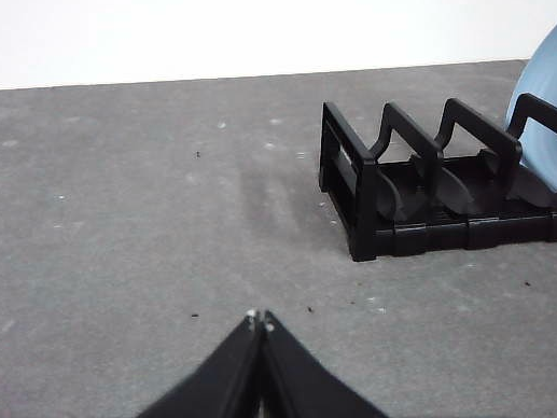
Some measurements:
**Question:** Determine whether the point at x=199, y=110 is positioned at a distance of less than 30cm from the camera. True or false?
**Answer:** false

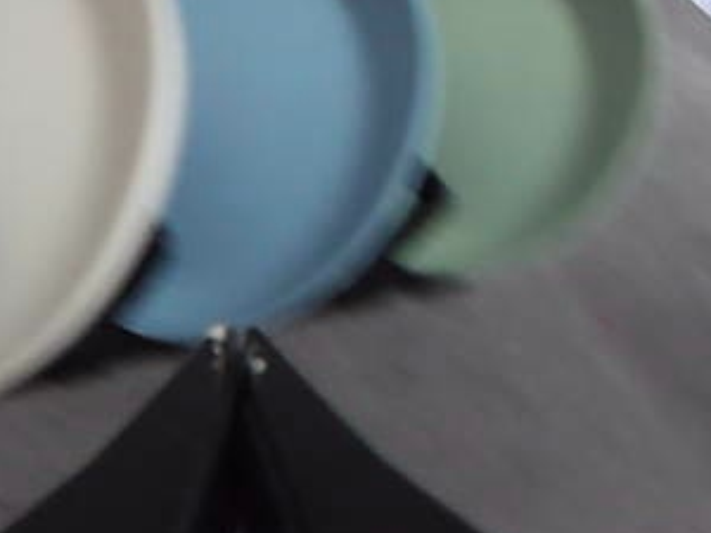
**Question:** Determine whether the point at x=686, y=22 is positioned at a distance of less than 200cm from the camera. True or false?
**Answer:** true

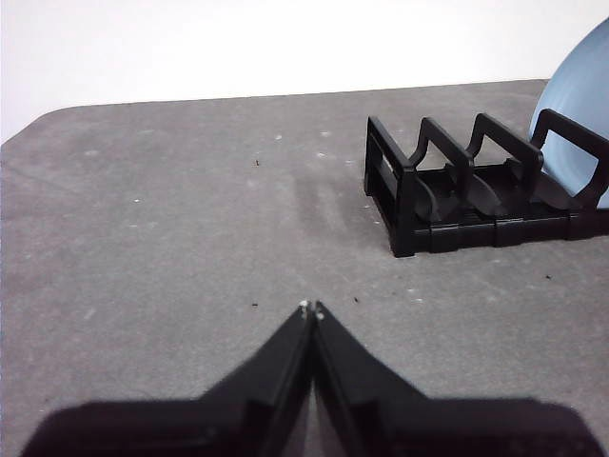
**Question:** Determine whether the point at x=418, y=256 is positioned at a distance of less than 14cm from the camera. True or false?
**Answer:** false

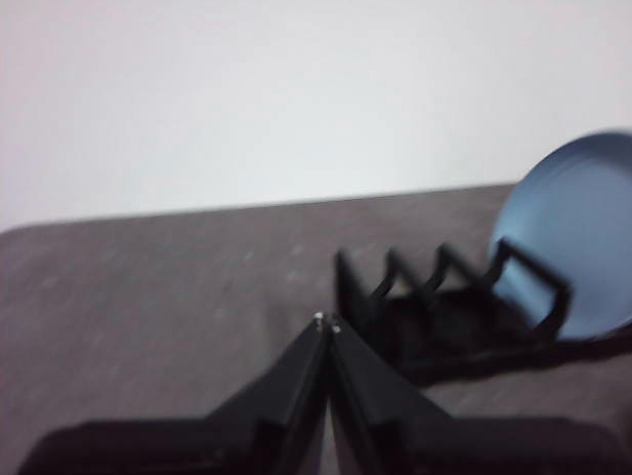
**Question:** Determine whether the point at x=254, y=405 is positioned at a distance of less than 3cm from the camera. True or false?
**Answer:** false

